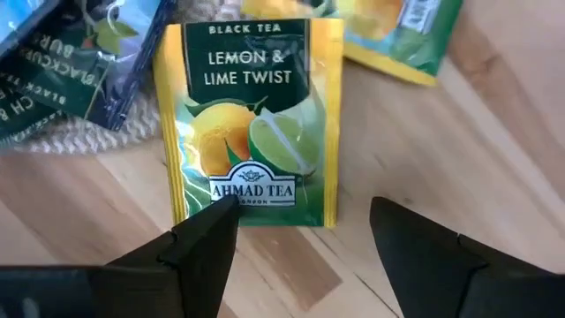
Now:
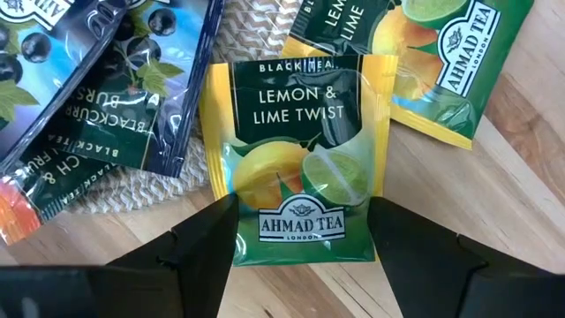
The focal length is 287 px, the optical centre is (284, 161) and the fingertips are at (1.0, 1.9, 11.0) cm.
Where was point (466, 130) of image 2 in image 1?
[428, 68]
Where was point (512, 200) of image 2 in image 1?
[470, 138]
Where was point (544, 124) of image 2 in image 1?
[501, 64]
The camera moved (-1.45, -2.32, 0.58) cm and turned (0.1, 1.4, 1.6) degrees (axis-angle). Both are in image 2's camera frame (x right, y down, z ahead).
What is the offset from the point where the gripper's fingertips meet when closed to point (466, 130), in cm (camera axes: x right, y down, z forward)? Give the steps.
In image 1: (428, 68)
Lens distortion: small
Corrected for the turn = (428, 68) rotated by (-0.1, -1.4, -1.6) degrees = (417, 66)
Disparity in y = 66 − 130 = -64 px
Pixels from centre = 66 − 161 = -95 px
Depth = (focal length × move down − pixels from centre × move ahead) ÷ disparity = (287 × (-2.32) − (-95) × 0.58) ÷ (-64) = (-665.84 − (-55.1)) ÷ (-64) = -610.74 ÷ (-64) = 9.5 cm
Right of the camera = (x − centre x) × depth ÷ focal length = (466 − 284) × 9.5 ÷ 287 = 6.0 cm
Down from the camera = (y − centre y) × depth ÷ focal length = (130 − 161) × 9.5 ÷ 287 = -1.0 cm
Offset = (right, down, depth) − fingertips = (6.0, -1.0, 9.5) − (1.0, 1.9, 11.0) = (5.0, -2.9, -1.5) cm
If I closed now, would that point be between the fingertips? no
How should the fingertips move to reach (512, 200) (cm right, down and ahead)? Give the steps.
In image 1: (470, 138)
Lens distortion: small
Corrected for the turn = (470, 138) rotated by (-0.1, -1.4, -1.6) degrees = (459, 134)
Disparity in y = 134 − 200 = -66 px
Pixels from centre = 134 − 161 = -27 px
Depth = (focal length × move down − pixels from centre × move ahead) ÷ disparity = (287 × (-2.32) − (-27) × 0.58) ÷ (-66) = (-665.84 − (-15.66)) ÷ (-66) = -650.18 ÷ (-66) = 9.9 cm
Right of the camera = (x − centre x) × depth ÷ focal length = (512 − 284) × 9.9 ÷ 287 = 7.9 cm
Down from the camera = (y − centre y) × depth ÷ focal length = (200 − 161) × 9.9 ÷ 287 = 1.3 cm
Offset = (right, down, depth) − fingertips = (7.9, 1.3, 9.9) − (1.0, 1.9, 11.0) = (6.9, -0.6, -1.1) cm
If I closed now, would that point be between the fingertips? no
